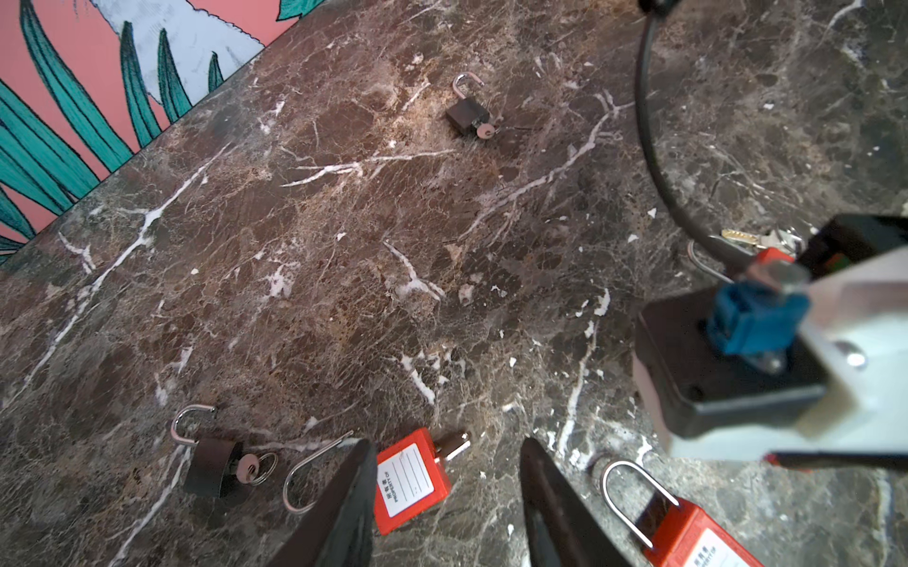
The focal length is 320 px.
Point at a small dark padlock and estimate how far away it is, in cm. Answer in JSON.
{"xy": [468, 115], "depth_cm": 30.0}
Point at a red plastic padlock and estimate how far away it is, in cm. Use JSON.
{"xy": [414, 485], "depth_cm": 19.3}
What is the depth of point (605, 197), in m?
0.267
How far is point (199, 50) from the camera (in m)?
0.372
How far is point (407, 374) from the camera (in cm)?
23.6
